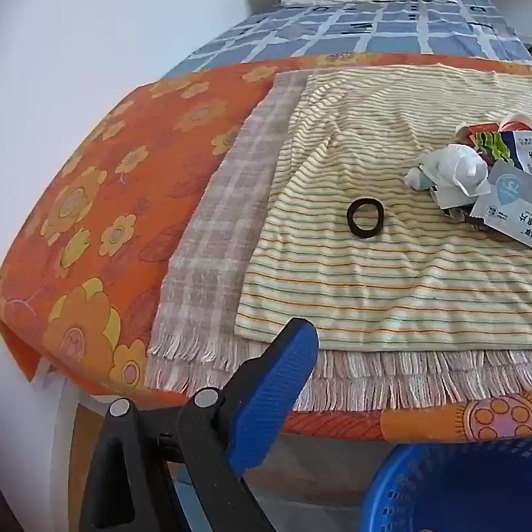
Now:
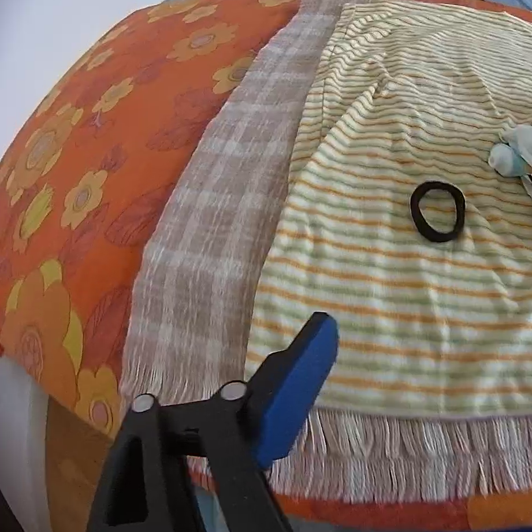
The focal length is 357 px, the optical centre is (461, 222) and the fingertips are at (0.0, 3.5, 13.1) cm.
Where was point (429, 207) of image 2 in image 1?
[360, 216]
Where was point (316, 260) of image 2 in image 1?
[284, 254]
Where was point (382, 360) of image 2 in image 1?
[323, 313]
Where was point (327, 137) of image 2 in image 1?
[293, 178]
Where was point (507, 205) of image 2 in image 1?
[418, 209]
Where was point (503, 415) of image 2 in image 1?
[406, 348]
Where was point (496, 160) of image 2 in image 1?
[408, 179]
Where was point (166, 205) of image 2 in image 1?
[184, 232]
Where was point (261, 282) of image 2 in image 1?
[248, 270]
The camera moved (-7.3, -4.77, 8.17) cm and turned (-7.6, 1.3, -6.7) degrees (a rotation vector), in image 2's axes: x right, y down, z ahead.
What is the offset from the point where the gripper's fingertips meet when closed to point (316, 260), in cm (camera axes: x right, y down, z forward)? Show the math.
Match in image 1: (284, 254)
Lens distortion: significant, but it mostly cancels in the depth
Without the rotation = (284, 254) rotated by (7.6, -1.3, 6.7) degrees = (274, 185)
Disparity in y = 185 − 260 = -75 px
Pixels from centre = 185 − 222 = -37 px
Depth = (focal length × move down − pixels from centre × move ahead) ÷ disparity = (357 × (-4.77) − (-37) × 8.17) ÷ (-75) = (-1702.89 − (-302.29)) ÷ (-75) = -1400.6 ÷ (-75) = 18.7 cm
Right of the camera ≈ -8.1 cm
Down from the camera ≈ 2.1 cm
Offset = (right, down, depth) − fingertips = (-8.1, 2.1, 18.7) − (0.0, 3.5, 13.1) = (-8.1, -1.4, 5.6) cm
Between the fingers? no
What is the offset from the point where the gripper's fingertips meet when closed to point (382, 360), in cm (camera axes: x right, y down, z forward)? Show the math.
Match in image 1: (323, 313)
Lens distortion: significant, but it mostly cancels in the depth
Without the rotation = (323, 313) rotated by (7.6, -1.3, 6.7) degrees = (310, 248)
Disparity in y = 248 − 360 = -112 px
Pixels from centre = 248 − 222 = 26 px
Depth = (focal length × move down − pixels from centre × move ahead) ÷ disparity = (357 × (-4.77) − 26 × 8.17) ÷ (-112) = (-1702.89 − 212.42) ÷ (-112) = -1915.31 ÷ (-112) = 17.1 cm
Right of the camera ≈ -4.1 cm
Down from the camera ≈ 7.1 cm
Offset = (right, down, depth) − fingertips = (-4.1, 7.1, 17.1) − (0.0, 3.5, 13.1) = (-4.1, 3.6, 4.0) cm
Between the fingers? no
